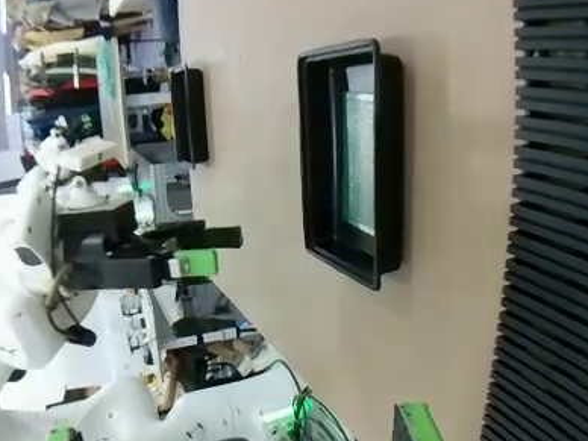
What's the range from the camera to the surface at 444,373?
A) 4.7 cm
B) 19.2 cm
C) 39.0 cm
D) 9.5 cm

C) 39.0 cm

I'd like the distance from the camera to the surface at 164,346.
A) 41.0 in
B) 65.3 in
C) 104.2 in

C) 104.2 in

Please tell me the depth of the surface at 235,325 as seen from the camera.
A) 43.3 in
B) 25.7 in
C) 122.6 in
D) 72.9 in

C) 122.6 in

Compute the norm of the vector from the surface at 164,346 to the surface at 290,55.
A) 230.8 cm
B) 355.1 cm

A) 230.8 cm

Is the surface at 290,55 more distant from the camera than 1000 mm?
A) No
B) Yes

A) No

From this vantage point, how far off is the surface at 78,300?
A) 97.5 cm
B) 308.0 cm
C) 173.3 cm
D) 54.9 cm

D) 54.9 cm

